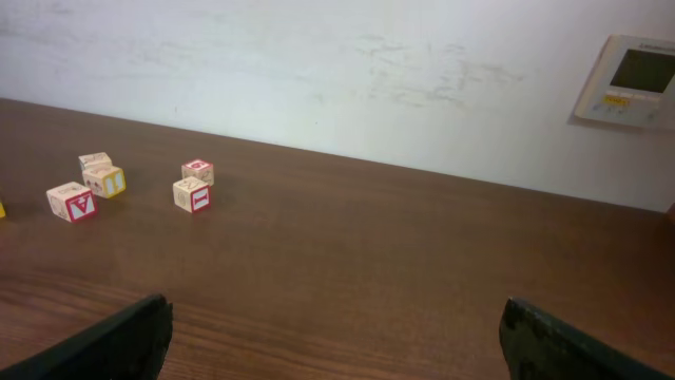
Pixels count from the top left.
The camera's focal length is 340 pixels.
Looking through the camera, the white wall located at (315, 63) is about 56.6 cm away.
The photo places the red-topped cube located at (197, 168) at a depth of 45.4 cm.
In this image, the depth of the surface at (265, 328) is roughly 28.9 cm.
